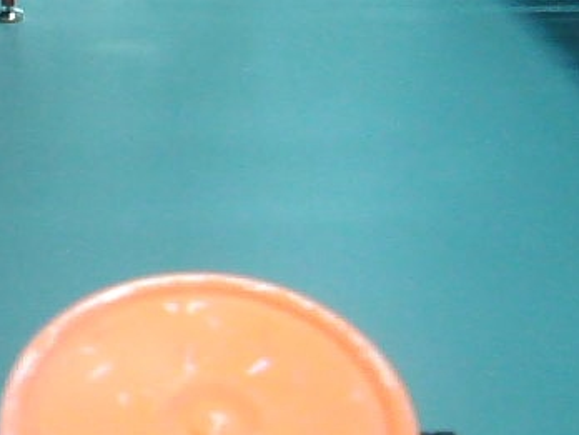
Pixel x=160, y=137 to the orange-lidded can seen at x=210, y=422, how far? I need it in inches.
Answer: about 74.9 in
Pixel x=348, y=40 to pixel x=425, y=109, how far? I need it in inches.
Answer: about 14.4 in
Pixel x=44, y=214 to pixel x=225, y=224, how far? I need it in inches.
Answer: about 15.3 in
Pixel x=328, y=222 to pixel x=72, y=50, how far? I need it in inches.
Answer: about 36.0 in
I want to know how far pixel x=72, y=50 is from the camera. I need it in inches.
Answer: about 87.1 in
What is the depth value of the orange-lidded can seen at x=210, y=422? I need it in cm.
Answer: about 9.9 cm
